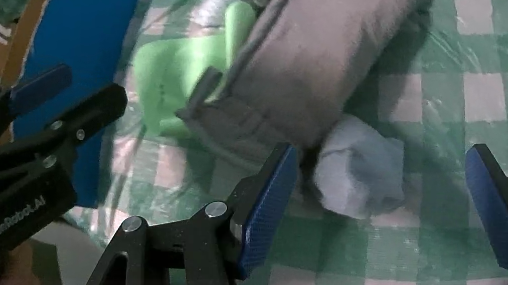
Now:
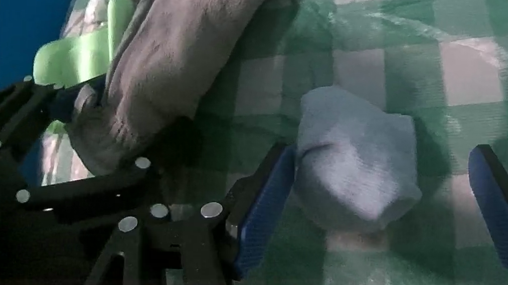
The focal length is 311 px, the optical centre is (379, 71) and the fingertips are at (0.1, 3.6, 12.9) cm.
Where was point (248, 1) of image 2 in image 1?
[398, 21]
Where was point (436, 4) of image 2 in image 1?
out of view
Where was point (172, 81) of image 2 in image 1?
[333, 82]
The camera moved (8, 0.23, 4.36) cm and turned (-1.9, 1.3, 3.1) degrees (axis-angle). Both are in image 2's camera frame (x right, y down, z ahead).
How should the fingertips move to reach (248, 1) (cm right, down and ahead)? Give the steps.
Match in image 1: (398, 21)
Lens distortion: too large to triangulate
Depth ≈ 15.6 cm
Right of the camera ≈ -7.1 cm
Down from the camera ≈ -3.8 cm
Offset = (right, down, depth) − fingertips = (-7.1, -3.8, 15.6) − (0.1, 3.6, 12.9) = (-7.2, -7.4, 2.7) cm
Would the fingertips close on that exact spot? no
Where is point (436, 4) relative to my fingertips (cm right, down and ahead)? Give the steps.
Match in image 1: out of view, so can't triangulate
Depth ≈ 17.3 cm
Right of the camera = (x − centre x) × depth ÷ focal length = (436 − 379) × 17.3 ÷ 311 = 3.2 cm
Down from the camera = (y − centre y) × depth ÷ focal length = (4 − 71) × 17.3 ÷ 311 = -3.7 cm
Offset = (right, down, depth) − fingertips = (3.2, -3.7, 17.3) − (0.1, 3.6, 12.9) = (3.1, -7.3, 4.4) cm
Would the fingertips close on that exact spot? no
